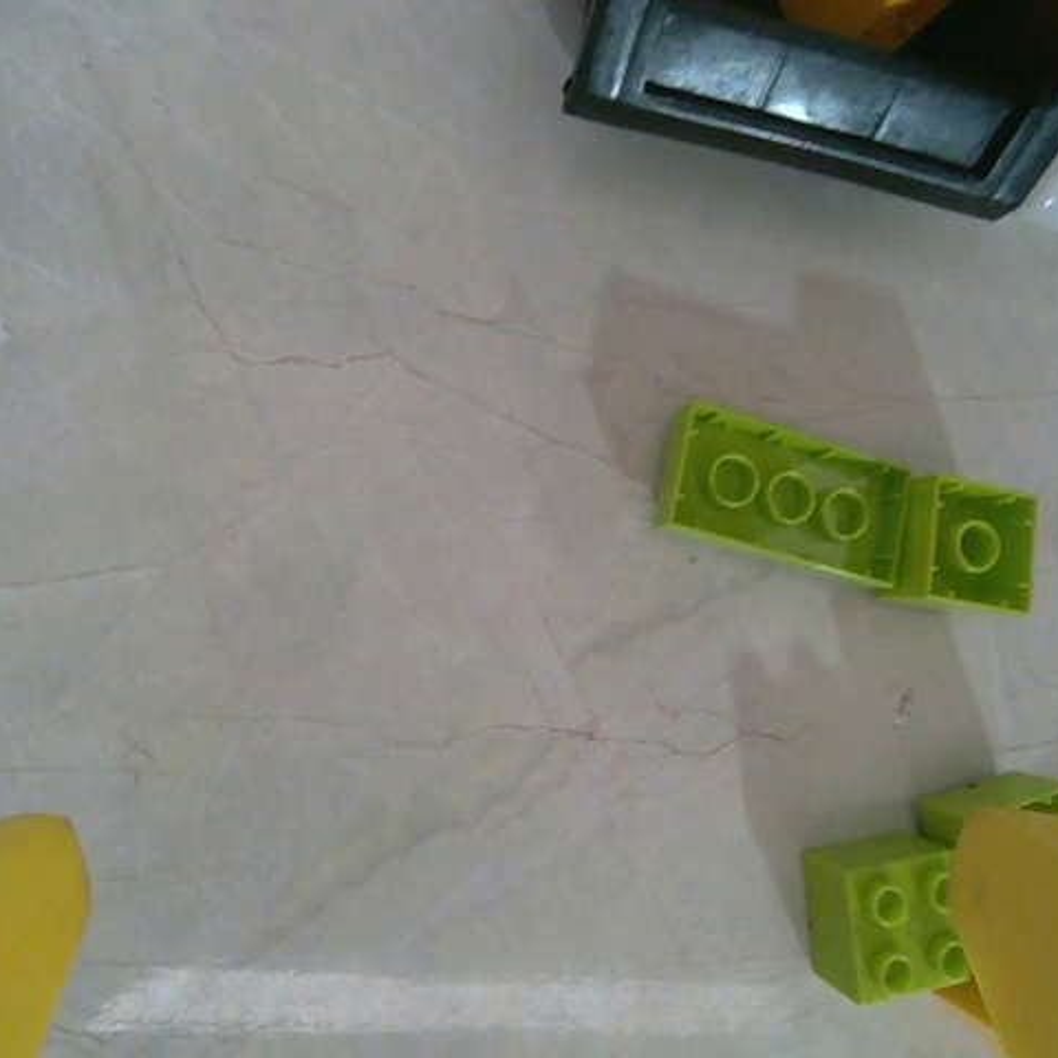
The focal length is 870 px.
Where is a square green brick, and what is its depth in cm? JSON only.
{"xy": [970, 530], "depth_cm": 22.0}
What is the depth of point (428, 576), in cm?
20.3
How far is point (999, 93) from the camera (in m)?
0.201
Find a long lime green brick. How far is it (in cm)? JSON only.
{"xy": [754, 486], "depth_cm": 21.1}
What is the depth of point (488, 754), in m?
0.203
